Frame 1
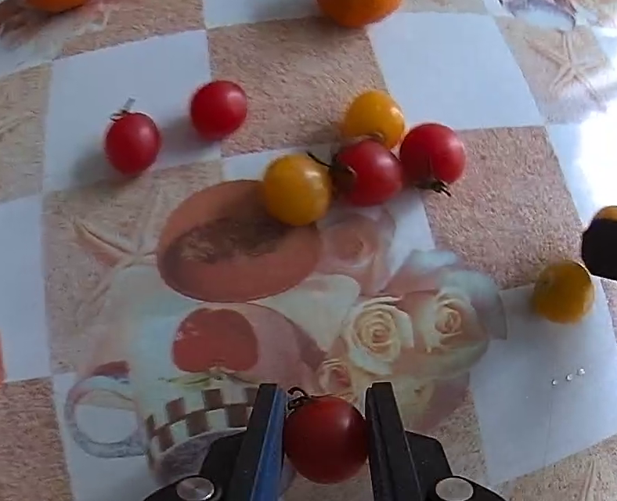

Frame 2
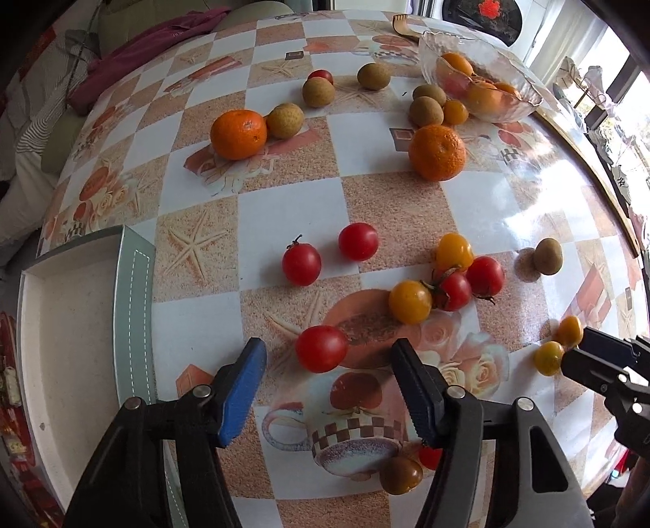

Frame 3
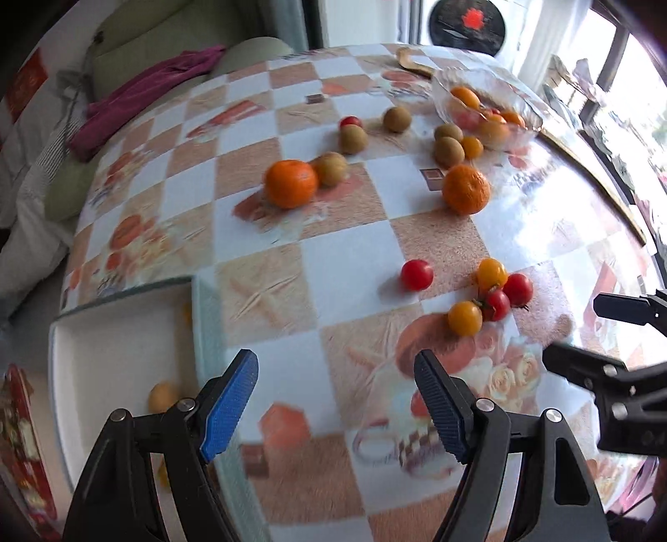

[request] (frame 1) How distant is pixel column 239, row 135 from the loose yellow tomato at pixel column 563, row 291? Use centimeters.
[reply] 12.1cm
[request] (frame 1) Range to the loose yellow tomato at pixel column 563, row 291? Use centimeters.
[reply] 14.0cm
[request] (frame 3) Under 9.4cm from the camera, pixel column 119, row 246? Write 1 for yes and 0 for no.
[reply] 0
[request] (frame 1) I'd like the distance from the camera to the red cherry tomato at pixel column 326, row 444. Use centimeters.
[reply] 10.5cm
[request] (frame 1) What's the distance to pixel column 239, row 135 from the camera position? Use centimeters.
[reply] 16.5cm
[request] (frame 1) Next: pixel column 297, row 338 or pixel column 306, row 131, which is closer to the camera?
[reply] Pixel column 297, row 338
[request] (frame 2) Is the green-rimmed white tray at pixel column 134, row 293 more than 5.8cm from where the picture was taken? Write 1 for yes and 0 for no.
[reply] 1
